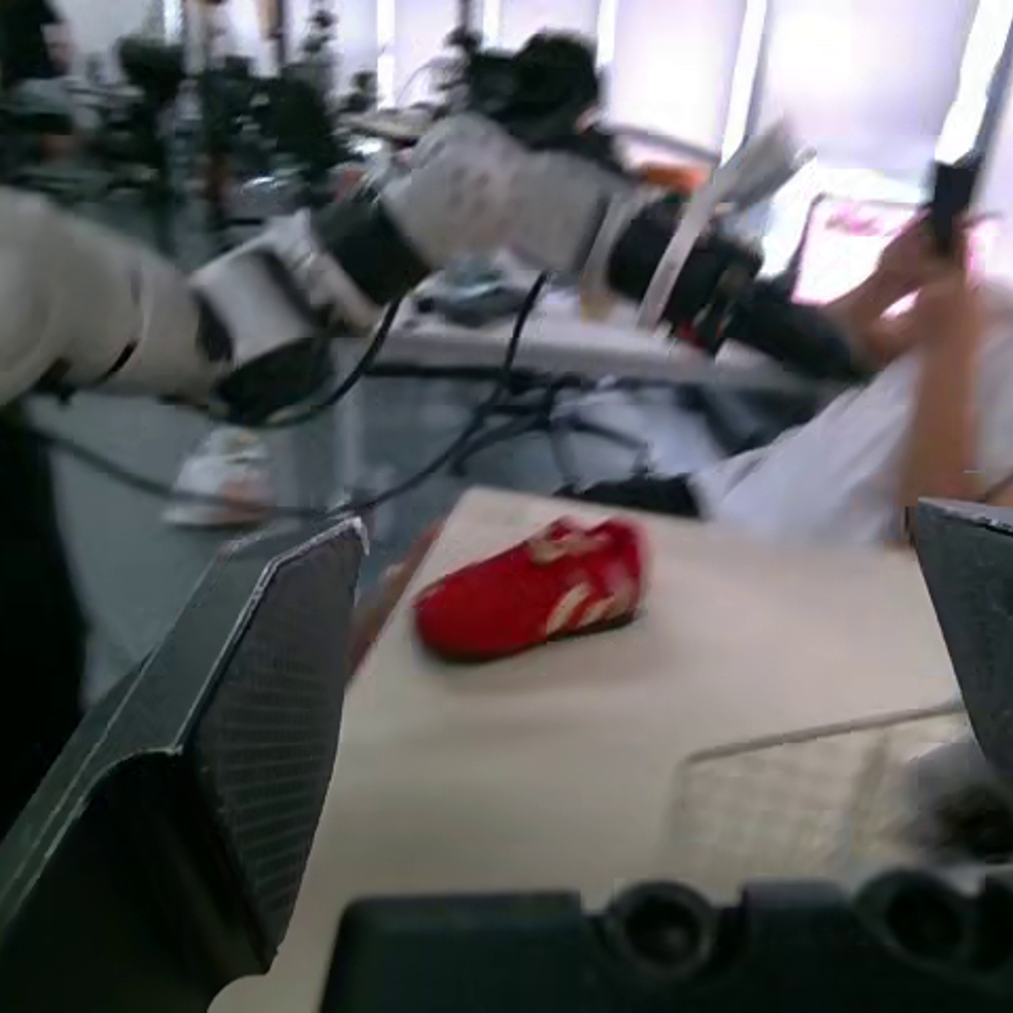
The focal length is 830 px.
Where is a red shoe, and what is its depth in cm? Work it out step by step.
Position in the image: (568, 581)
Opposite edges: (416, 618), (643, 559)
Apparent span = √((643 − 416)² + (618 − 559)²) = 235 px
Actual span ≈ 15.7 cm
Distance from the camera = focal length × actual span / apparent span = 830 × 15.7 / 235 = 55.5 cm
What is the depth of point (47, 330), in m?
0.30
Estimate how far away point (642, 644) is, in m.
0.56
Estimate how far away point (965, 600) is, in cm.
8.9
